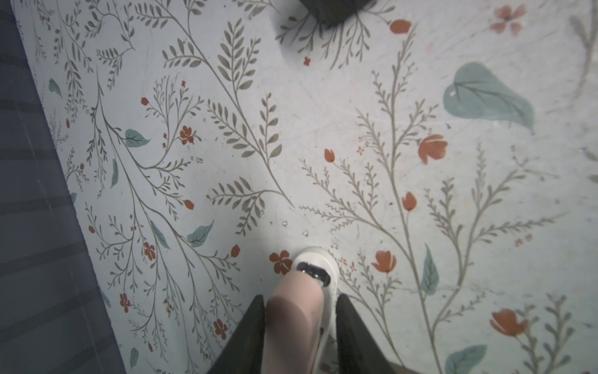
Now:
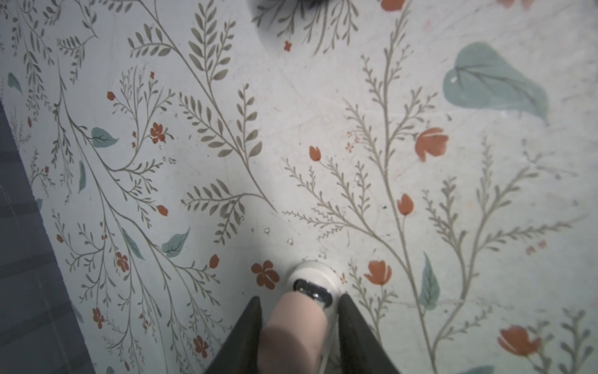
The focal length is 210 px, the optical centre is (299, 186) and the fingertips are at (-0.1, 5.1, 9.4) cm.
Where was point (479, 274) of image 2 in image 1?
[473, 263]
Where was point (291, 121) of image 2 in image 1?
[308, 126]
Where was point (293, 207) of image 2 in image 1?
[308, 203]
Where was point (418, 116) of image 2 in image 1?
[421, 124]
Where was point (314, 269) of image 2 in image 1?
[316, 253]
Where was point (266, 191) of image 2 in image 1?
[284, 188]
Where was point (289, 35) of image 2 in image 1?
[309, 51]
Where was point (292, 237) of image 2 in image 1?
[308, 229]
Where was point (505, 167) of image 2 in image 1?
[496, 169]
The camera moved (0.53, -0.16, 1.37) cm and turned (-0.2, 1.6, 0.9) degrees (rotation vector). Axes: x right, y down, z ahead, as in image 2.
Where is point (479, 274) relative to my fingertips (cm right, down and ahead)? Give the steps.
Match in image 1: (473, 263)
Lens distortion: small
Without the rotation = (473, 263) rotated by (0.2, -1.6, -0.9) degrees = (464, 258)
Parallax in y = 258 - 274 = -16 px
Pixels from centre = 258 - 186 = 72 px
Depth = (focal length × move down - pixels from centre × move ahead) / parallax = (210 × (-0.16) - 72 × 1.37) / (-16) = (-33.6 - 98.64) / (-16) = -132.24 / (-16) = 8.3 cm
Right of the camera ≈ 7.1 cm
Down from the camera ≈ 3.2 cm
Offset = (right, down, depth) - fingertips = (7.1, 3.2, 8.3) - (-0.1, 5.1, 9.4) = (7.2, -1.9, -1.1) cm
Would closing now pinch that exact spot? no
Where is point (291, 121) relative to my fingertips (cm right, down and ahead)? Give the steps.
Match in image 1: (308, 126)
Lens distortion: small
Without the rotation = (308, 126) rotated by (0.2, -1.6, -0.9) degrees = (301, 125)
Parallax in x = 301 - 291 = 10 px
Pixels from centre = 301 - 299 = 2 px
Depth = (focal length × move right - pixels from centre × move ahead) / parallax = (210 × 0.53 - 2 × 1.37) / 10 = (111.3 - 2.74) / 10 = 108.56 / 10 = 10.9 cm
Right of the camera = (x - centre x) × depth / focal length = (291 - 299) × 10.9 / 210 = -0.4 cm
Down from the camera = (y - centre y) × depth / focal length = (121 - 186) × 10.9 / 210 = -3.4 cm
Offset = (right, down, depth) - fingertips = (-0.4, -3.4, 10.9) - (-0.1, 5.1, 9.4) = (-0.3, -8.5, 1.5) cm
Would closing now pinch that exact spot? no
